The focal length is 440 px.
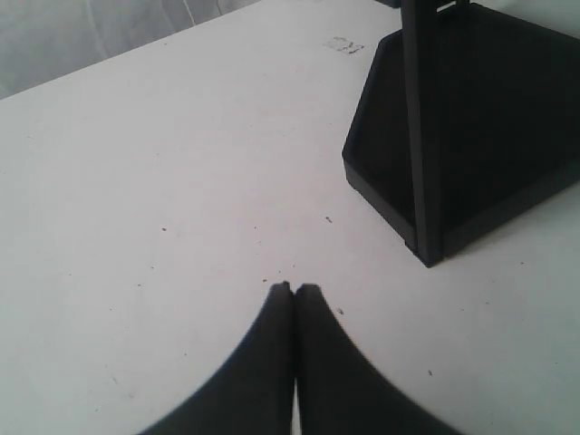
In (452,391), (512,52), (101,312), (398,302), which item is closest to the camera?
(452,391)

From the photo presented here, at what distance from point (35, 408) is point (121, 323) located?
0.069m

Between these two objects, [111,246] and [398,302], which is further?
[111,246]

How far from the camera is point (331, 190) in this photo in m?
0.369

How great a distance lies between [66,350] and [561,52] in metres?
0.454

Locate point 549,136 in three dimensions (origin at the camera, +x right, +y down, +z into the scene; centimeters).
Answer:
(18.4, -4.3, 31.7)

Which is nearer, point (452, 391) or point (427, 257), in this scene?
point (452, 391)

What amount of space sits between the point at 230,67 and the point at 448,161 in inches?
14.31

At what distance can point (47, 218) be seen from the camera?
440mm

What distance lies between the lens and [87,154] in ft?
1.691

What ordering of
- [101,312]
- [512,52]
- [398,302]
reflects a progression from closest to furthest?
[398,302], [101,312], [512,52]

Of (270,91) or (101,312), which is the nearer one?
(101,312)

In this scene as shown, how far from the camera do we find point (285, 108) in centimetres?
48.5

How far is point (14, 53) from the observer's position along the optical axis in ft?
2.290

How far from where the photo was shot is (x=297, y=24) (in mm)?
642

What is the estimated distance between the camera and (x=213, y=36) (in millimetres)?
690

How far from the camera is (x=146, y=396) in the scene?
0.872 feet

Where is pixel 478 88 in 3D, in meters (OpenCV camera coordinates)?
(0.162, -0.093, 0.384)

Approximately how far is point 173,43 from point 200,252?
18.57 inches

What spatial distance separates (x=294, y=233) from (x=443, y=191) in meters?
0.112

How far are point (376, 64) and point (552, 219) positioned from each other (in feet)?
0.737

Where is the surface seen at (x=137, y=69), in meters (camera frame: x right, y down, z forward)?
(-0.223, -0.189, 0.664)

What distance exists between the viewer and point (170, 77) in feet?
2.031
